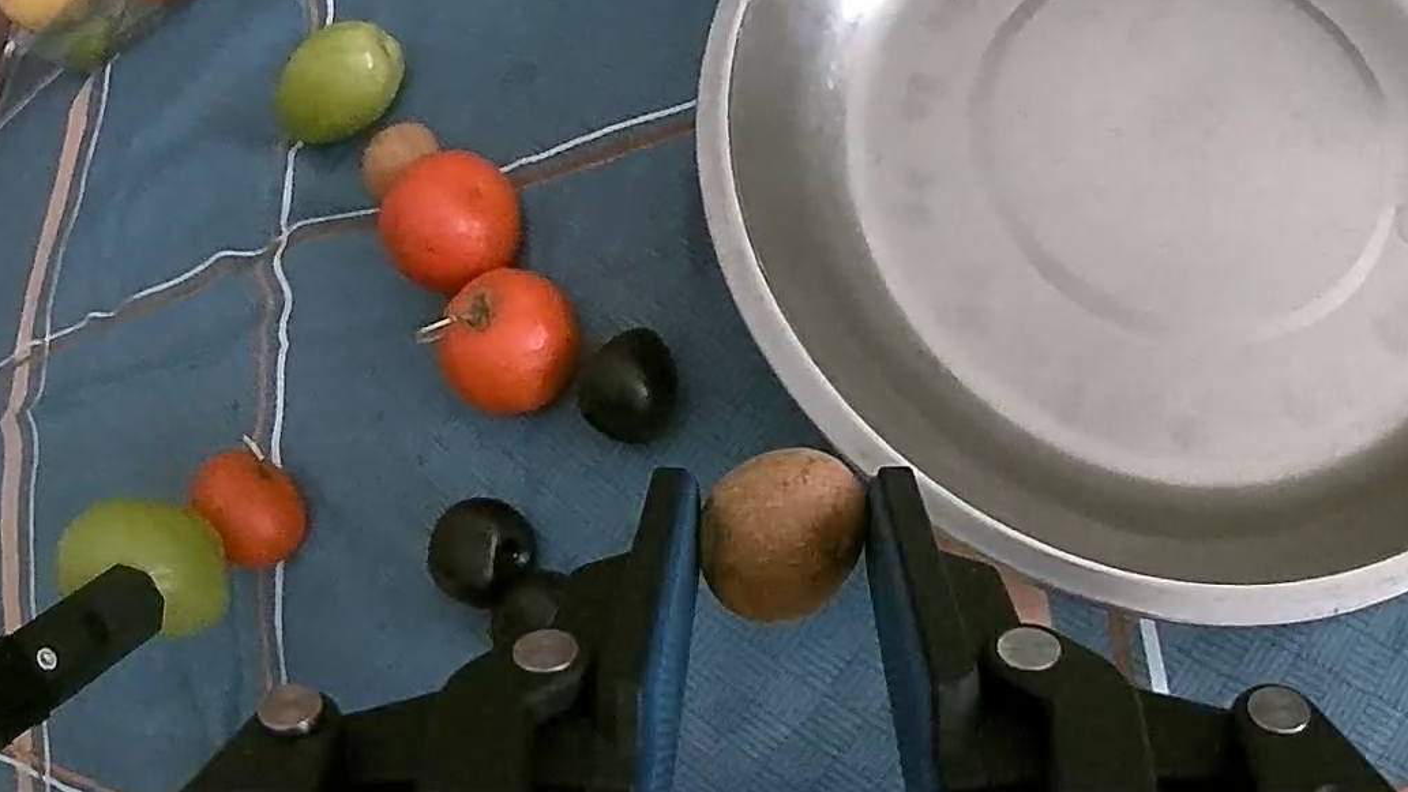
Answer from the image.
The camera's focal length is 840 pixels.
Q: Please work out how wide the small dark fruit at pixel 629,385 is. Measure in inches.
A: 1.0
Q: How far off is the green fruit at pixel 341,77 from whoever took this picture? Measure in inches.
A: 9.5
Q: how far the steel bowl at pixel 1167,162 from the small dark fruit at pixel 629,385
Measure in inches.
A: 5.3
